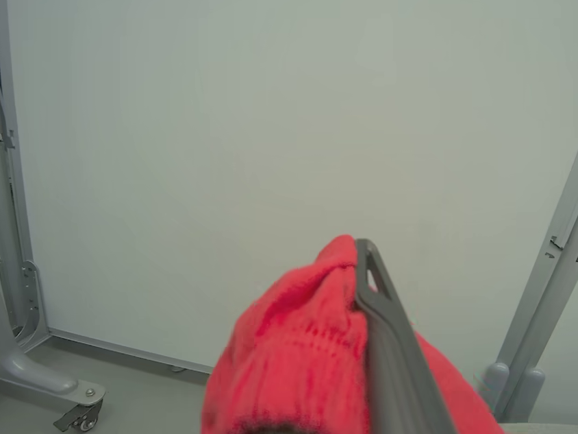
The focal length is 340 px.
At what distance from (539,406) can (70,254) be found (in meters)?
0.988

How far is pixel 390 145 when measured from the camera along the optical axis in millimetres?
519

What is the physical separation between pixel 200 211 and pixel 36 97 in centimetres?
34.3

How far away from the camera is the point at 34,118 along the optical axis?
65.5 centimetres

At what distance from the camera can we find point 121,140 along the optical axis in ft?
2.059

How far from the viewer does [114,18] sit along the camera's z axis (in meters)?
0.555

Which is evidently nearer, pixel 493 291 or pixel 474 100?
pixel 474 100

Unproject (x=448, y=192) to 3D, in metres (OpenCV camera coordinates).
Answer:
(0.261, -0.041, 0.519)

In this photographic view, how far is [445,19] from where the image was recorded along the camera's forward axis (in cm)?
44.4

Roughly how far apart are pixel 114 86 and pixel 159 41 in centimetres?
11.3

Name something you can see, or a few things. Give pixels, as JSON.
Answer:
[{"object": "shorts", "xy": [294, 357]}]

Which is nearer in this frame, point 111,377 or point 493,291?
point 493,291

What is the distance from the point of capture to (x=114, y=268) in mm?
719

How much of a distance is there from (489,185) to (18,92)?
0.822 meters

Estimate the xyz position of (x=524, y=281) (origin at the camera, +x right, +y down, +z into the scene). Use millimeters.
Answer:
(410, 113, 528)

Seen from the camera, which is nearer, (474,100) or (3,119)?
(474,100)

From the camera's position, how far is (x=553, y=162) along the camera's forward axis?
466 millimetres

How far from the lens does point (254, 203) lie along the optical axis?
605 mm
